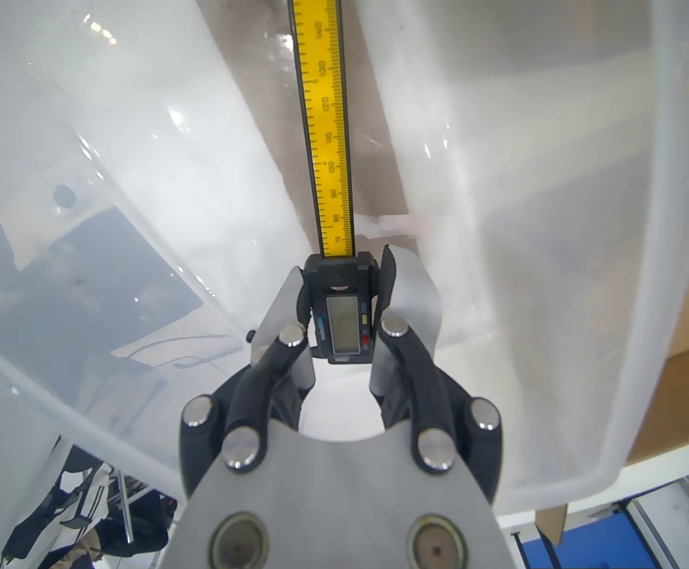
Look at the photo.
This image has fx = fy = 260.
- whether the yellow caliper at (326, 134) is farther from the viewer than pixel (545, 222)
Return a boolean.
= False
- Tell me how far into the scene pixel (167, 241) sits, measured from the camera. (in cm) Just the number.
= 15.0
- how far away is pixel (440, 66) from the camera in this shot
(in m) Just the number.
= 0.102
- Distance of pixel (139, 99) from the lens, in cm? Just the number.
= 11.1
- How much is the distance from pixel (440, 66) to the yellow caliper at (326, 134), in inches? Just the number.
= 2.4
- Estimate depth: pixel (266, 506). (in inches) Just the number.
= 1.9
